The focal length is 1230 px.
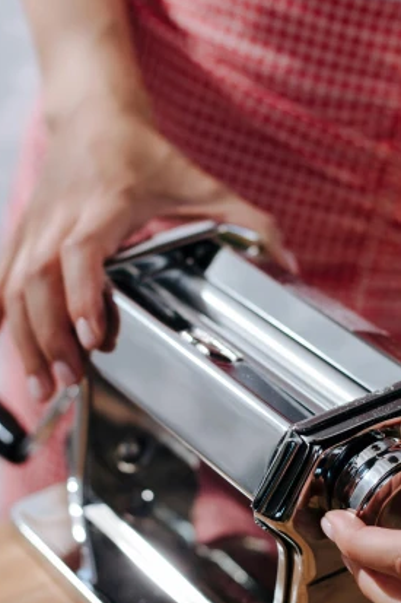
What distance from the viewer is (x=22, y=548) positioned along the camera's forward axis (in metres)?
0.76

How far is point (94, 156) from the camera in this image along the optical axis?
818mm

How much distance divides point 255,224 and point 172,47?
0.82 feet

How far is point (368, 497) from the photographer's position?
543 millimetres

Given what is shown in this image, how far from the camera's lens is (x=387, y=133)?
3.12ft

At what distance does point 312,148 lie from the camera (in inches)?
37.2

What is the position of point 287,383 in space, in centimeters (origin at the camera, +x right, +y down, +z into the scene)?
(4, 4, 62)

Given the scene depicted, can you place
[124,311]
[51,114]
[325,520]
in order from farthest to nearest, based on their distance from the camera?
[51,114], [124,311], [325,520]

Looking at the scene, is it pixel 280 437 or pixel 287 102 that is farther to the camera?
pixel 287 102

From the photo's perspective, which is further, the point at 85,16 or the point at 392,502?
the point at 85,16

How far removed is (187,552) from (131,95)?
0.33 m

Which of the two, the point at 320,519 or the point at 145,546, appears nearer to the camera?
the point at 320,519

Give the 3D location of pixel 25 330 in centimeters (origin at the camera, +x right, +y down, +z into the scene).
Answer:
(-11, 2, 76)

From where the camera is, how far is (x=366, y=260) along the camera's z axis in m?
0.98

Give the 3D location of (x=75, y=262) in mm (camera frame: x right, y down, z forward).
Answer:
(-74, -23, 729)

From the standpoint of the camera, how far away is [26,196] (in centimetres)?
101

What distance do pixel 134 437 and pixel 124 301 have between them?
117mm

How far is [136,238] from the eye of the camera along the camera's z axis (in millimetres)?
829

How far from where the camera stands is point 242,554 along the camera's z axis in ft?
2.38

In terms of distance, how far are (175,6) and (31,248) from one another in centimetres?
30

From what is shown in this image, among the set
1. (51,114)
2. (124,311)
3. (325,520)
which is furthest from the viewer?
(51,114)

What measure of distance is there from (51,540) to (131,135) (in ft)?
0.89

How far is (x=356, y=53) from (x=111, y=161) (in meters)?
0.23
